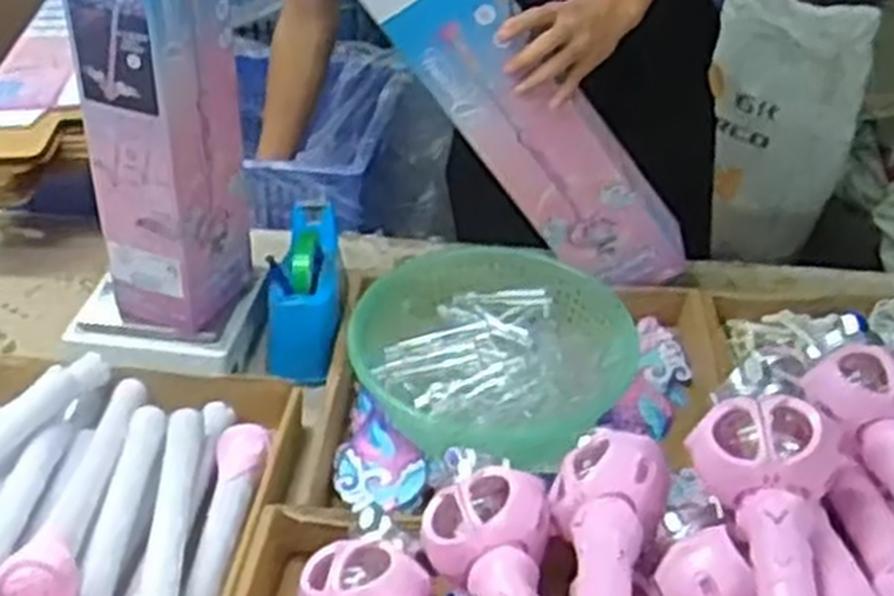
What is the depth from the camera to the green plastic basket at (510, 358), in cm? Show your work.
Edge pixels: (347, 358), (639, 358)
Physical span parallel to the image plane ≈ 28.5 cm
Apparent span = 639 − 347 = 292 px
Focal length ≈ 1060 px
Distance = focal length × physical span ÷ apparent span = 1060 × 28.5 ÷ 292 = 103.5 cm
